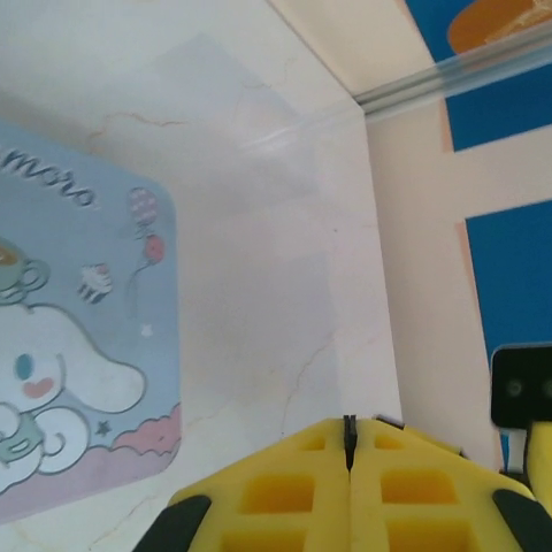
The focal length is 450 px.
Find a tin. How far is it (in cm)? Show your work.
Position in the image: (56, 346)
Endpoints: (78, 152), (78, 498)
Size in pixels = 498 − 152 = 346 px
Real size ≈ 12.7 cm
Depth = focal length × real size / size in pixels = 450 × 12.7 / 346 = 16.5 cm
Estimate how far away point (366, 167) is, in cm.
71.2
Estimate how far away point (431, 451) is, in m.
0.075
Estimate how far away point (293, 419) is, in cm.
40.6
